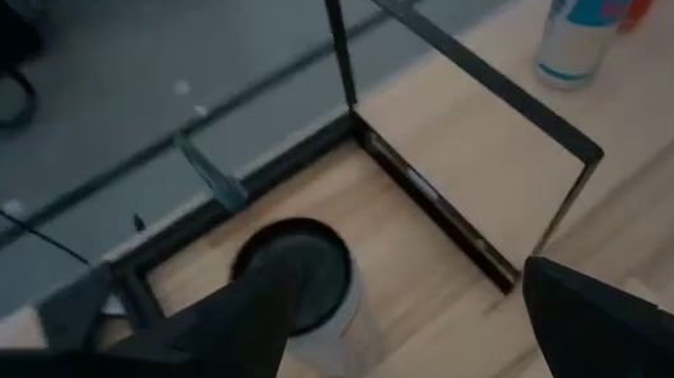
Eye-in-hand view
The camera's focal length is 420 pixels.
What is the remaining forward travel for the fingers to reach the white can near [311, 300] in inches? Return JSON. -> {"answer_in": 2.0}
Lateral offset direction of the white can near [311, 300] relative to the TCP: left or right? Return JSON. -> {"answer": "left"}
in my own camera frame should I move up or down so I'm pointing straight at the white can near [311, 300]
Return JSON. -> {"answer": "down"}
